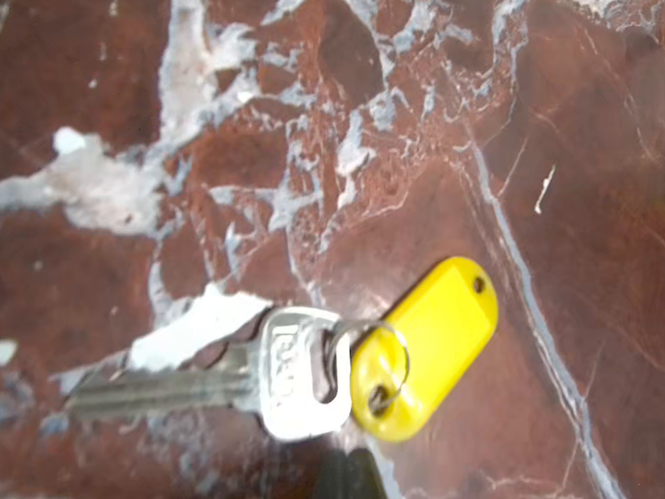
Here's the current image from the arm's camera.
### Not the length, the width: how wide is the yellow tag? Reply in plain English.
A gripper closing on the yellow tag needs an opening of about 0.023 m.

### What is the longest dimension of the yellow tag? Reply in plain English.
The longest side of the yellow tag is approximately 0.049 m.

### How much distance separates the camera from the yellow tag? Reply in plain English.
The yellow tag sits 0.116 m from the camera.

